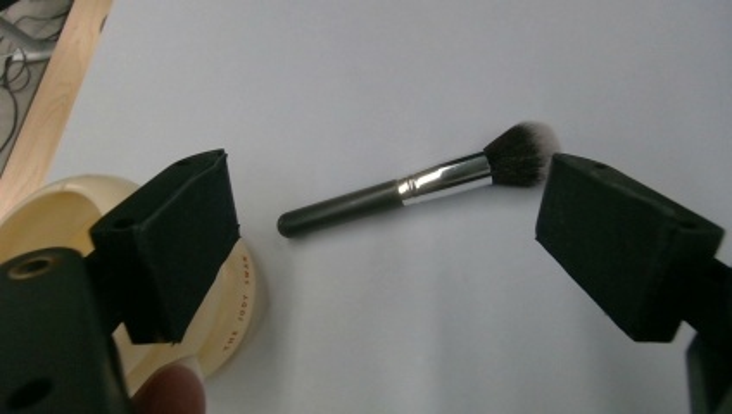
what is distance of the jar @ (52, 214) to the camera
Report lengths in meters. 0.182
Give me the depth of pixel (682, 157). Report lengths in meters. 0.193
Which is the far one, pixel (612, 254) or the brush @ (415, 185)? brush @ (415, 185)
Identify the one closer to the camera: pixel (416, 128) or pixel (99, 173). pixel (416, 128)
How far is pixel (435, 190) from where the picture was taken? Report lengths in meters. 0.209
